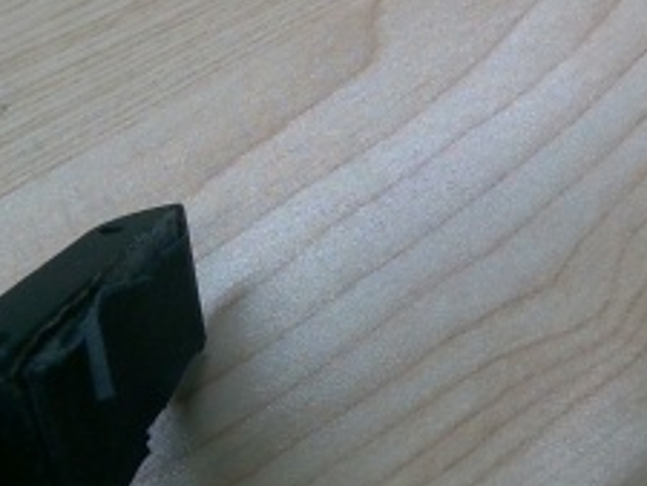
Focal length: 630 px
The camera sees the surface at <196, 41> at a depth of 12.8 centimeters.
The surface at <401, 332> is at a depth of 9.8 centimeters.
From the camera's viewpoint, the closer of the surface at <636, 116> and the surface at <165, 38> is the surface at <636, 116>.
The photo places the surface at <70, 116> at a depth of 12.5 centimeters.
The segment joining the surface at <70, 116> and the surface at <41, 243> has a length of 2.5 centimeters.
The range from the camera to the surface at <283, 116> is 11.8 centimeters.
